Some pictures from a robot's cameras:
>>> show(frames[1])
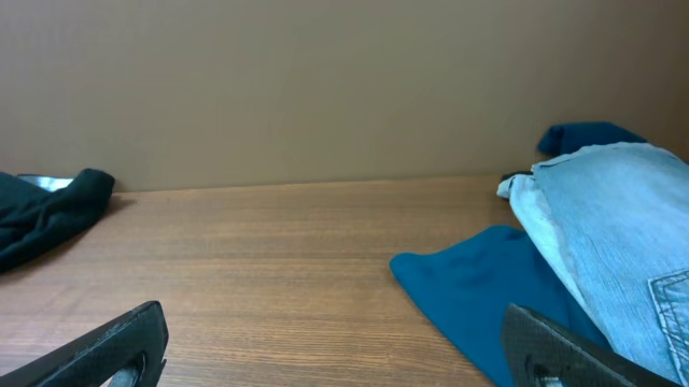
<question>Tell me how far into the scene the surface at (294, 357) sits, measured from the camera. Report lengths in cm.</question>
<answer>about 30.5 centimetres</answer>
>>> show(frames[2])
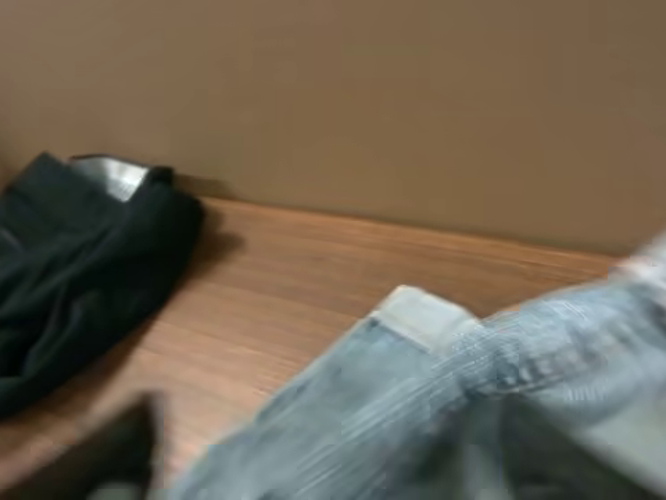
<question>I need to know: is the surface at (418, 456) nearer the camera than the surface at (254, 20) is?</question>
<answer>yes</answer>
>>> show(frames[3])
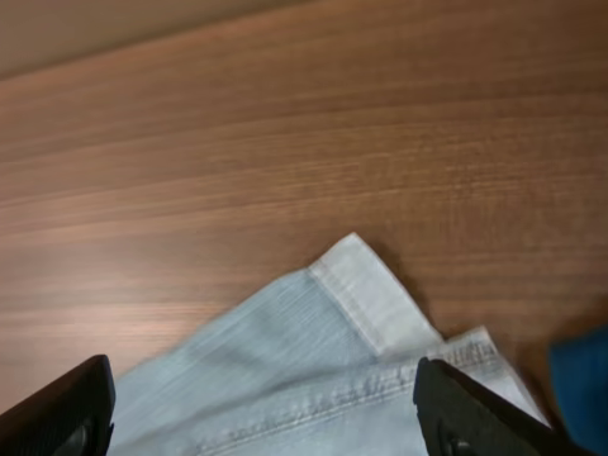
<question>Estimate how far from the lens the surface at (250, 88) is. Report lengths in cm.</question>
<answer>about 31.0 centimetres</answer>
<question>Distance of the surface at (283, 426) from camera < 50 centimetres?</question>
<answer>yes</answer>
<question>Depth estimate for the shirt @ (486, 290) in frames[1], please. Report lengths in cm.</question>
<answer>about 33.0 centimetres</answer>
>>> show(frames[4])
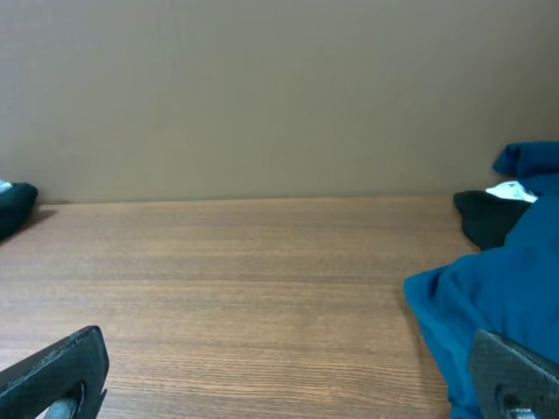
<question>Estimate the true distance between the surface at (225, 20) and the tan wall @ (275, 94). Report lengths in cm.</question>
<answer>about 12.0 centimetres</answer>
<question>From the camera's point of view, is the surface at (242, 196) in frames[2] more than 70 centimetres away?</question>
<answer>no</answer>
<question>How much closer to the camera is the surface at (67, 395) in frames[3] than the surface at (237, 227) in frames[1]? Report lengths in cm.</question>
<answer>45.5 centimetres</answer>
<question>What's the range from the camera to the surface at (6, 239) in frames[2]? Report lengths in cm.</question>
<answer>about 42.9 centimetres</answer>
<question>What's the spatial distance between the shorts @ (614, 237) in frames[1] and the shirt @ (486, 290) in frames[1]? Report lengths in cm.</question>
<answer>about 12.3 centimetres</answer>
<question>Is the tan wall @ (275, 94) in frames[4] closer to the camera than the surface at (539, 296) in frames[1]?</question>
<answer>no</answer>
